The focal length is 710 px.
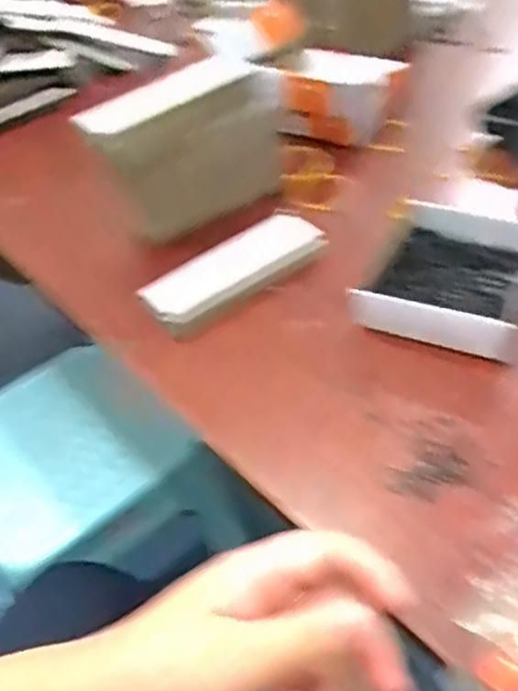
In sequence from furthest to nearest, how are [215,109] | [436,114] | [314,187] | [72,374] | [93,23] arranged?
[72,374], [93,23], [436,114], [314,187], [215,109]

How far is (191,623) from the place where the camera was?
0.267 meters

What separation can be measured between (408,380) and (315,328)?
2.82 inches

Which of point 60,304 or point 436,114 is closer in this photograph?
point 60,304

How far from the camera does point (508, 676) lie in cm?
30.0

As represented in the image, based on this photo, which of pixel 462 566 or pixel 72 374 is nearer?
pixel 462 566

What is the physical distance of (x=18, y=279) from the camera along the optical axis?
56.88 inches

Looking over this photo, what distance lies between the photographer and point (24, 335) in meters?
1.615

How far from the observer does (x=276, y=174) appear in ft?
1.969

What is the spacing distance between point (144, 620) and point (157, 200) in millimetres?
338

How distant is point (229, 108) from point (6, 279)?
103.7cm

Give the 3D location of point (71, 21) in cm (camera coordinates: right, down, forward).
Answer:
(-19.8, -34.3, 77.2)

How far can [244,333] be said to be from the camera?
1.548ft

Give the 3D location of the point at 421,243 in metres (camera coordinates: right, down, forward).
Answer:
(0.114, -0.071, 0.504)

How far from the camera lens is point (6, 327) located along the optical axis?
1.575 meters

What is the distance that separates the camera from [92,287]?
1.806 feet

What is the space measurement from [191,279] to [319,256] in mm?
92

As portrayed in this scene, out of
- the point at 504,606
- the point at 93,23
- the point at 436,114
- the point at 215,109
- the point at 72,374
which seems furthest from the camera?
the point at 72,374

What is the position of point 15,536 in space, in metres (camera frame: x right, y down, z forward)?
(-0.329, 0.258, 0.951)

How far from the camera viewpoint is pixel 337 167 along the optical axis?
0.620 meters

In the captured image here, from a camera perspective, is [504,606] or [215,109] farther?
[215,109]

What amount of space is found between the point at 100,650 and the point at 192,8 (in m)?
0.756

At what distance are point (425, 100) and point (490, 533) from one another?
451 millimetres
